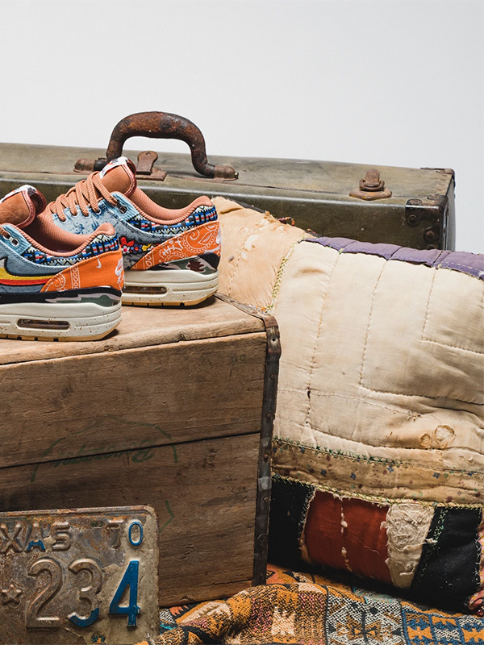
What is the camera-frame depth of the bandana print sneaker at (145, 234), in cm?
272.2
